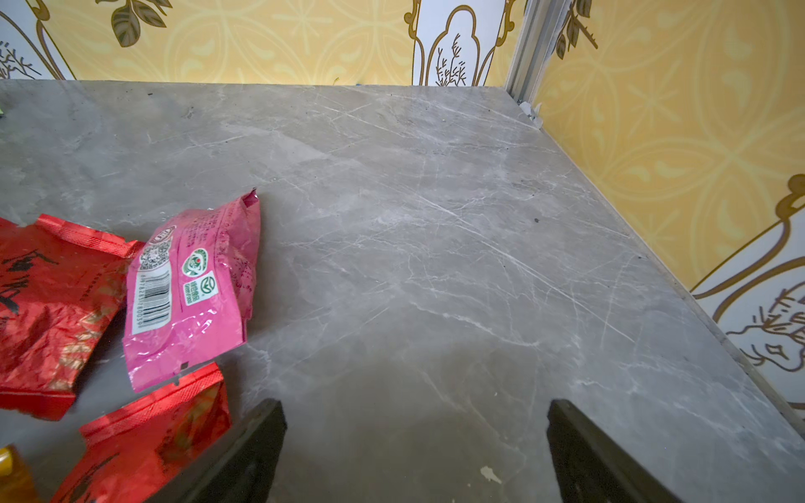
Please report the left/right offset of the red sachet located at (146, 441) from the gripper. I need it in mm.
Probably 108 mm left.
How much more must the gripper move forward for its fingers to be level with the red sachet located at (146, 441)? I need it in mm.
Roughly 7 mm ahead of the tips.
